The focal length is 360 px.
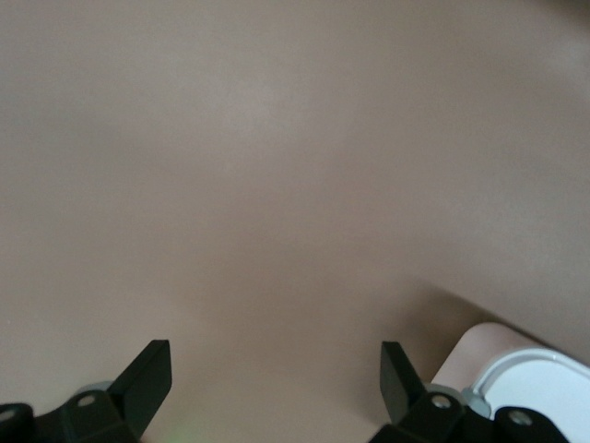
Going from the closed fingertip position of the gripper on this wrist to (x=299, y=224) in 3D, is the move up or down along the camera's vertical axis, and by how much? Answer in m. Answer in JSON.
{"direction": "up", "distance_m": 0.063}

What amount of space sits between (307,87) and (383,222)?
23.0cm

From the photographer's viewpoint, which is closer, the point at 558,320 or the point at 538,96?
the point at 538,96

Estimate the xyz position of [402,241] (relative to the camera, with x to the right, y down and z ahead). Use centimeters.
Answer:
(15.7, 2.4, 53.8)

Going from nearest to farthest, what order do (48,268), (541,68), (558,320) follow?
(541,68) → (558,320) → (48,268)

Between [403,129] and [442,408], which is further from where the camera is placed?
[403,129]

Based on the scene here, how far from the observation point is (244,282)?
1.895 feet

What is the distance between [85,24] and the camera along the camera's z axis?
0.55 meters

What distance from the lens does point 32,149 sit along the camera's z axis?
1.935ft

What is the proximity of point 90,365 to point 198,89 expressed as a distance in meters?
0.52

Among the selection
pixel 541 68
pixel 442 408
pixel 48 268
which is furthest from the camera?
pixel 48 268

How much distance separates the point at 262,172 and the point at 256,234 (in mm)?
98

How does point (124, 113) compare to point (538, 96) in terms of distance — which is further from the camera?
point (124, 113)

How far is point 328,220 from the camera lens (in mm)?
547

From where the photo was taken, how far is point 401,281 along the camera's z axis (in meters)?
0.55

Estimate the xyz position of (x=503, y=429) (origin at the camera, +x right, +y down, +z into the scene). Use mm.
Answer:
(54, 53, 92)

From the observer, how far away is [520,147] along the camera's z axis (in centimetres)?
49.9

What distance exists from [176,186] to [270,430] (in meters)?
0.44

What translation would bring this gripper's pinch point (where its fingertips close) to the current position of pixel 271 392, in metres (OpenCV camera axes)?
(-0.034, 0.219, 0.435)

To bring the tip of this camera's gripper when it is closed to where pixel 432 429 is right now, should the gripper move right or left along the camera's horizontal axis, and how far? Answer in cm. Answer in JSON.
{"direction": "right", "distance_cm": 4.5}

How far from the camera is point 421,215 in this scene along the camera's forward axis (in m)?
0.53

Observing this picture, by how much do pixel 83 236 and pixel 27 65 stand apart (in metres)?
0.29

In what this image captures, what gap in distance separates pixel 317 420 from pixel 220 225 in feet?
1.19

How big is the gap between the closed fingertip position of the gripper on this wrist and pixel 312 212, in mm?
394

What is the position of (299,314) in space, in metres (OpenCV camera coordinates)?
(0.002, 0.142, 0.574)

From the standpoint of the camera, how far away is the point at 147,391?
0.13 meters

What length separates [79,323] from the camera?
62.6cm
